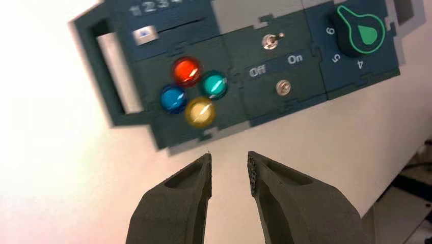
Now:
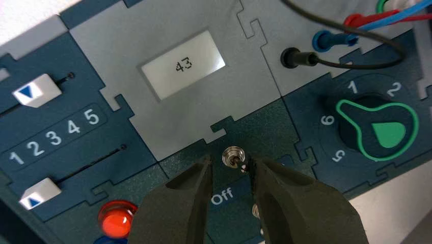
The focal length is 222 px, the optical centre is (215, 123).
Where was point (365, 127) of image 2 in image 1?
[353, 27]
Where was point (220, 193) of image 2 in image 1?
[256, 67]
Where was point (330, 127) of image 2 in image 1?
[332, 36]
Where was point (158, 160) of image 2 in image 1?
[221, 34]
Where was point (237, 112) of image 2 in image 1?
[276, 12]
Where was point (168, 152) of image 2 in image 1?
[229, 29]
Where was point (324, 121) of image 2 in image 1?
[328, 31]
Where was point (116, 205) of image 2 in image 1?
[187, 60]
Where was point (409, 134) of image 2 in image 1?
[380, 39]
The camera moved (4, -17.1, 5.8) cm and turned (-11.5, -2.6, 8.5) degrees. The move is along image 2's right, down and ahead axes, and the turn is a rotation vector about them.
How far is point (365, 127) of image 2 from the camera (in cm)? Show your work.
Same point in image 1: (353, 27)
Lens distortion: small
With the camera's turn undone = (353, 27) rotated by (11.5, 2.6, -8.5) degrees = (365, -61)
Parallax in y = -61 - 127 = -188 px
Pixels from centre = -61 - 123 = -184 px
Depth = (focal length * move down - pixels from centre * move ahead) / parallax = (222 * (-17.1) - (-184) * 5.8) / (-188) = (-3796.2 - (-1067.2)) / (-188) = -2729 / (-188) = 14.5 cm
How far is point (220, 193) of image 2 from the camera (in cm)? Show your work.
Same point in image 1: (256, 67)
Lens distortion: small
With the camera's turn undone = (256, 67) rotated by (11.5, 2.6, -8.5) degrees = (257, 9)
Parallax in y = 9 - 193 = -184 px
Pixels from centre = 9 - 123 = -114 px
Depth = (focal length * move down - pixels from centre * move ahead) / parallax = (222 * (-17.1) - (-114) * 5.8) / (-184) = (-3796.2 - (-661.2)) / (-184) = -3135 / (-184) = 17.0 cm
